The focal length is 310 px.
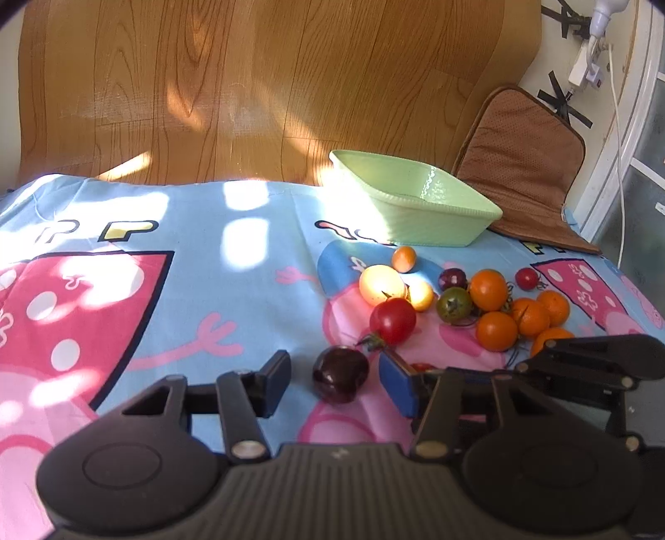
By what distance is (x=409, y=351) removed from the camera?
0.194 m

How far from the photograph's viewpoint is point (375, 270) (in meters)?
0.214

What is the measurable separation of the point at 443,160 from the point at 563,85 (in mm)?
338

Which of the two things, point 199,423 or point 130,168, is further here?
point 130,168

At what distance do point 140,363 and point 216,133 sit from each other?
12.67 inches

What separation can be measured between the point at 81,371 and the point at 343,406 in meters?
0.151

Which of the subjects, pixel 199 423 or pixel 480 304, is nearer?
pixel 199 423

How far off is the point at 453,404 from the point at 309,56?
39.0 centimetres

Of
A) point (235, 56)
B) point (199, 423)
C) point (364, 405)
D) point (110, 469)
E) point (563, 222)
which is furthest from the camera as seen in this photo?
point (563, 222)

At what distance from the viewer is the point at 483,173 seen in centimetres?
47.9

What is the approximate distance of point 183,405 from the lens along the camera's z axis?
78 mm

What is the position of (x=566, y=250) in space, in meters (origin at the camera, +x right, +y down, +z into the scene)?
(0.399, -0.062, 0.437)

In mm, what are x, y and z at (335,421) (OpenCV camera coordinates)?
(-2, 69, 147)

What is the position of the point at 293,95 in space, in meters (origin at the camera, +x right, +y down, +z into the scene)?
(-0.059, -0.242, 0.338)

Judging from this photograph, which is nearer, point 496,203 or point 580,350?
point 580,350

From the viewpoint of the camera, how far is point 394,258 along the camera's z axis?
0.257m

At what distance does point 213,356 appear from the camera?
0.526ft

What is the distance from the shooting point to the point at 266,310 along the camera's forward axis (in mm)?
196

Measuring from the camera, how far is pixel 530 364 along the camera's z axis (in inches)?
5.49

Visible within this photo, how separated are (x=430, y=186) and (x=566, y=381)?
0.355 m

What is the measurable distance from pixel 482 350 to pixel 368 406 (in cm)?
10.4

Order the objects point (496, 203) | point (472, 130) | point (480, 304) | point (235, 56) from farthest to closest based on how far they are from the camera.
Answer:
1. point (496, 203)
2. point (472, 130)
3. point (235, 56)
4. point (480, 304)

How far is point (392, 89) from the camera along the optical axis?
0.360 metres
